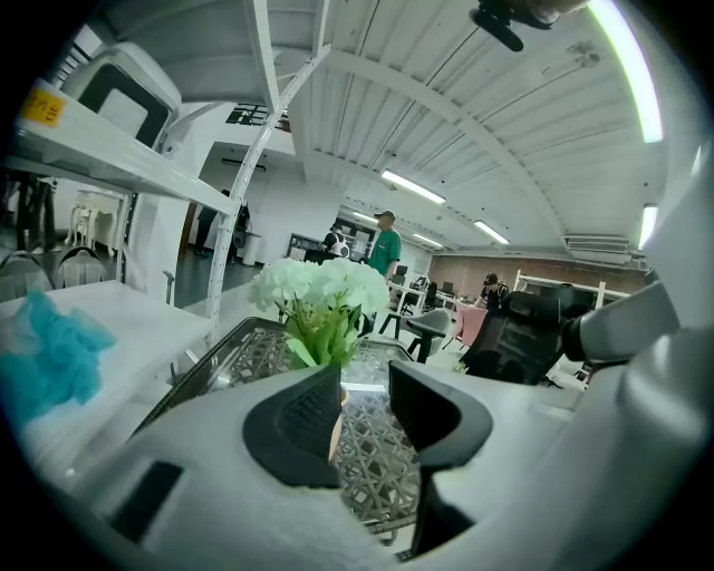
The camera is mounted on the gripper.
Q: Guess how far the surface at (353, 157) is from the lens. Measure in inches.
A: 107.9 inches.
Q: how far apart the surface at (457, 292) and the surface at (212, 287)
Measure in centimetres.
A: 549.8 centimetres.
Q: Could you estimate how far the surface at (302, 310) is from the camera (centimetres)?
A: 15.3 centimetres.
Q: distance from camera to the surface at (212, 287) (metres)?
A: 0.475 metres.
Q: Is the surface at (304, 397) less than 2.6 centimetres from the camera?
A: No.
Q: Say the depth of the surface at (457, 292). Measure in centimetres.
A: 471.1 centimetres.
